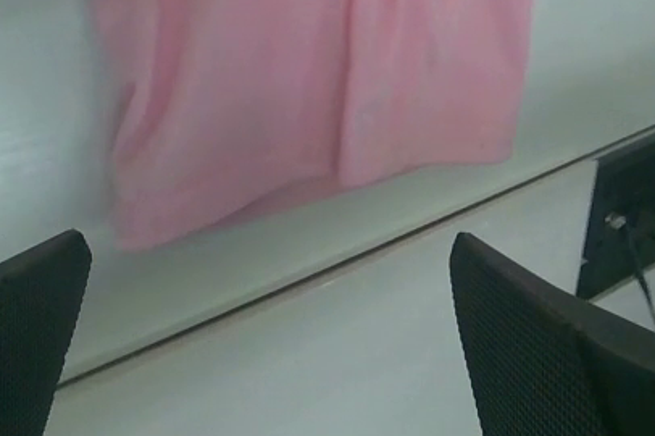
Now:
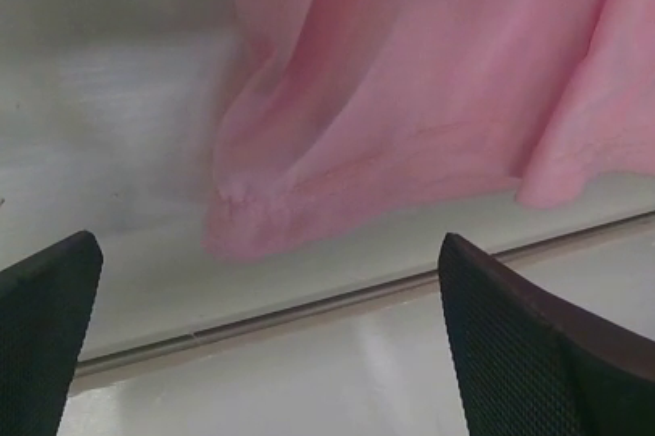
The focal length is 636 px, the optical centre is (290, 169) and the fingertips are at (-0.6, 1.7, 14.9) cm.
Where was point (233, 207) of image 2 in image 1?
[131, 207]
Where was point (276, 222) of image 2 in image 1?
[165, 215]
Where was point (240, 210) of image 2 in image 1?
[137, 208]
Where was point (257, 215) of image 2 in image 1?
[150, 211]
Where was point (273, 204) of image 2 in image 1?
[160, 202]
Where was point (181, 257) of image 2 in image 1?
[104, 269]
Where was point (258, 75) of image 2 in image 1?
[131, 109]
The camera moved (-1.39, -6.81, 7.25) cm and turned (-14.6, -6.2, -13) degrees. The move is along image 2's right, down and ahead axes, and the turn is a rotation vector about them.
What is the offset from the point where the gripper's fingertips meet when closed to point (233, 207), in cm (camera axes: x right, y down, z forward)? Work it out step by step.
Match in image 1: (131, 207)
Lens distortion: small
With the camera's turn undone = (131, 207) rotated by (14.6, 6.2, 13) degrees = (213, 16)
Disparity in y = 16 - 207 = -191 px
Pixels from centre = 16 - 169 = -153 px
Depth = (focal length * move down - pixels from centre * move ahead) / disparity = (636 * (-6.81) - (-153) * 7.25) / (-191) = (-4331.16 - (-1109.25)) / (-191) = -3221.91 / (-191) = 16.9 cm
Right of the camera = (x - centre x) * depth / focal length = (233 - 290) * 16.9 / 636 = -1.5 cm
Down from the camera = (y - centre y) * depth / focal length = (207 - 169) * 16.9 / 636 = 1.0 cm
Offset = (right, down, depth) - fingertips = (-1.5, 1.0, 16.9) - (-0.6, 1.7, 14.9) = (-0.9, -0.7, 2.0) cm
Would closing now pinch that exact spot? no
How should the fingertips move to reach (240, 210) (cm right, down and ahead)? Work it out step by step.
Match in image 1: (137, 208)
Lens distortion: small
With the camera's turn undone = (137, 208) rotated by (14.6, 6.2, 13) degrees = (219, 18)
Disparity in y = 18 - 210 = -192 px
Pixels from centre = 18 - 169 = -151 px
Depth = (focal length * move down - pixels from centre * move ahead) / disparity = (636 * (-6.81) - (-151) * 7.25) / (-192) = (-4331.16 - (-1094.75)) / (-192) = -3236.41 / (-192) = 16.9 cm
Right of the camera = (x - centre x) * depth / focal length = (240 - 290) * 16.9 / 636 = -1.3 cm
Down from the camera = (y - centre y) * depth / focal length = (210 - 169) * 16.9 / 636 = 1.1 cm
Offset = (right, down, depth) - fingertips = (-1.3, 1.1, 16.9) - (-0.6, 1.7, 14.9) = (-0.7, -0.6, 2.0) cm
Would closing now pinch that exact spot? no
